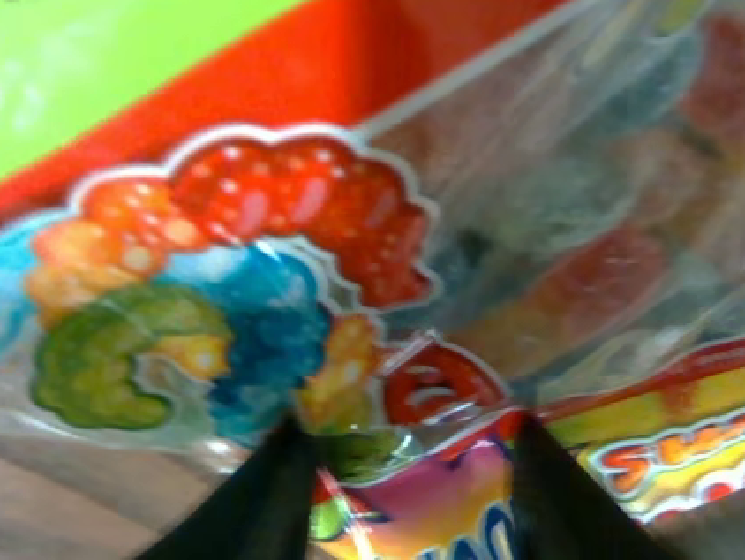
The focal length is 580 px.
What distance is the Haribo bag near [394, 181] from the robot's fingertips (centimetres)? Leave out the unit.
Answer:
4.7
